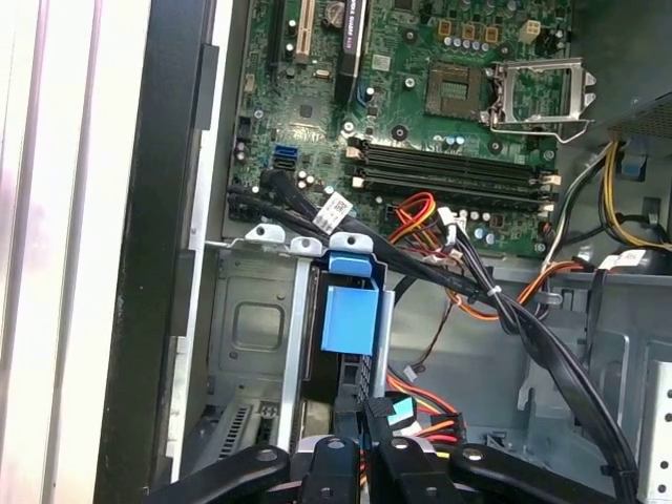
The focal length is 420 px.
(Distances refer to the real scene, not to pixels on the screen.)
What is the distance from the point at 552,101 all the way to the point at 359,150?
160 mm

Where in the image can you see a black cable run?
(421, 268)

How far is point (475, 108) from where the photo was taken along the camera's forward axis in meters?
0.31

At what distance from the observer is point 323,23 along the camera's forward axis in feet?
0.98

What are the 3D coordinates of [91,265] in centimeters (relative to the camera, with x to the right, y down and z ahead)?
(-18.3, 0.6, 31.3)

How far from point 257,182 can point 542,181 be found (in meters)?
0.21

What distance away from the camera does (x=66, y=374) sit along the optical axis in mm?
311

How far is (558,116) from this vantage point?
31.7 centimetres

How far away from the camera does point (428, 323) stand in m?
0.33

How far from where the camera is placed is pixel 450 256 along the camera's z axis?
0.26 metres

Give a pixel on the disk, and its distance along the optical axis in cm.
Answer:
[347, 321], 16.7 cm

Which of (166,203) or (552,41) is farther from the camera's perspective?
(552,41)

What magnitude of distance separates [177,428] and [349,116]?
23.9 cm

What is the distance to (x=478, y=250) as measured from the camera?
1.048ft

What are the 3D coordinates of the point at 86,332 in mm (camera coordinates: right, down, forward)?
(-187, 57, 313)

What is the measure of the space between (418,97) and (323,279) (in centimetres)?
20.5

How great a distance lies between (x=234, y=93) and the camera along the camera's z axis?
0.945 ft

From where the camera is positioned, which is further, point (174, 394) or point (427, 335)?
point (427, 335)

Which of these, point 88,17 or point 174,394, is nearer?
point 174,394
